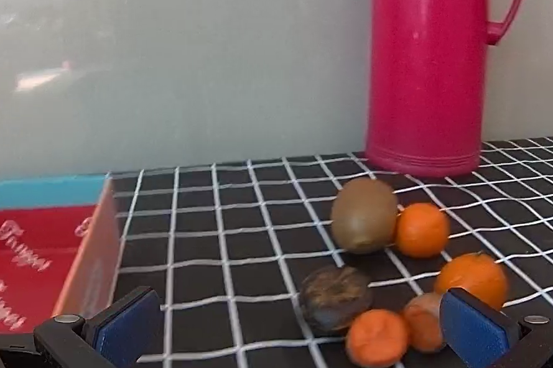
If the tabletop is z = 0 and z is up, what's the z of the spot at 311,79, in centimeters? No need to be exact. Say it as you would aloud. eight centimetres
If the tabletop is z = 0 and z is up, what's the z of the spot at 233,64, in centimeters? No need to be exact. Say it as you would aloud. ten centimetres
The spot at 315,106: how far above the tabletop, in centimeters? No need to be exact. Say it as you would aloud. five centimetres
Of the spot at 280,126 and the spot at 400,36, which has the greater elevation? the spot at 400,36
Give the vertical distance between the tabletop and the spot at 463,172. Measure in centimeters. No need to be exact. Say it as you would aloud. zero centimetres
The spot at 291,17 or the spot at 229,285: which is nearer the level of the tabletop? the spot at 229,285
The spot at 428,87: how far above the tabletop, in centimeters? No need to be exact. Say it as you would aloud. nine centimetres
